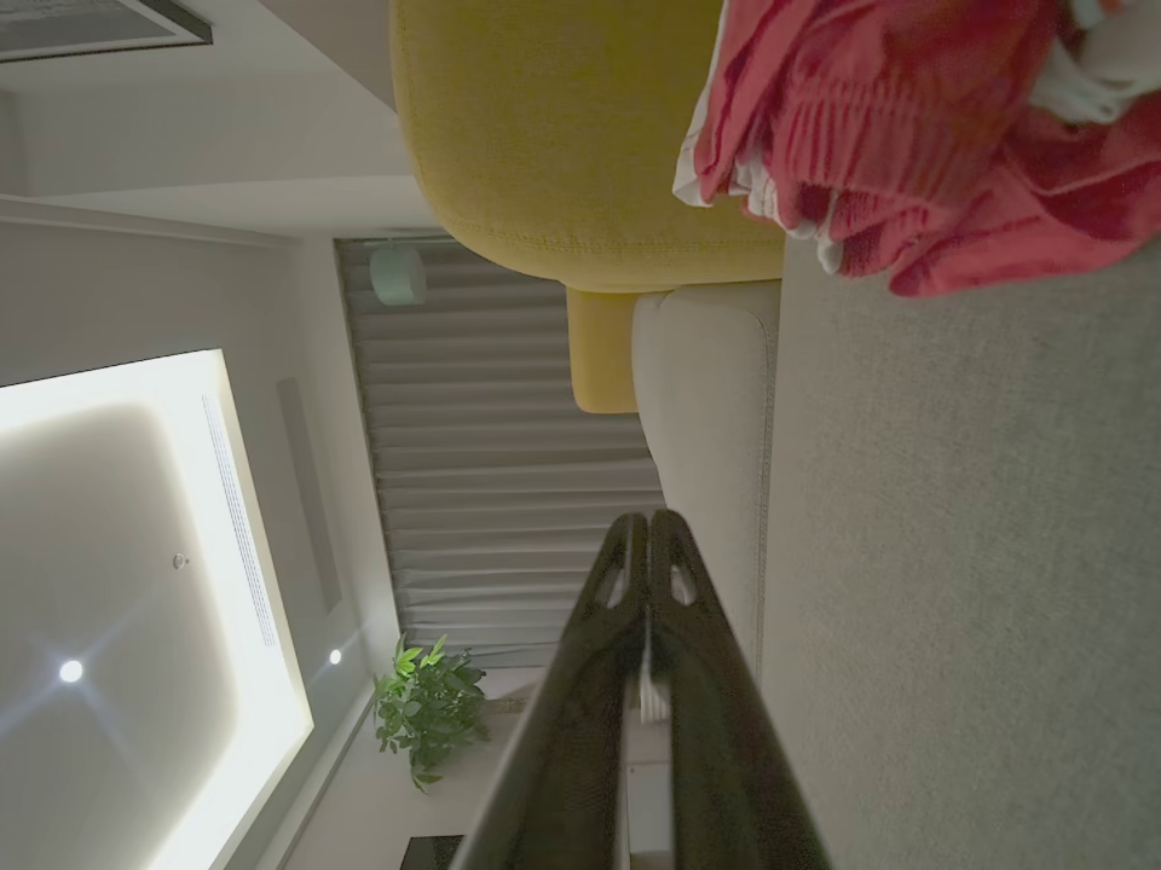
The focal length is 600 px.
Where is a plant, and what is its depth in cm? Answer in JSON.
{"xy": [429, 696], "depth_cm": 360.7}
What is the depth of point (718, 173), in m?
0.18
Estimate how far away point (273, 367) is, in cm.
343.5
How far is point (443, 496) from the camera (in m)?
4.12
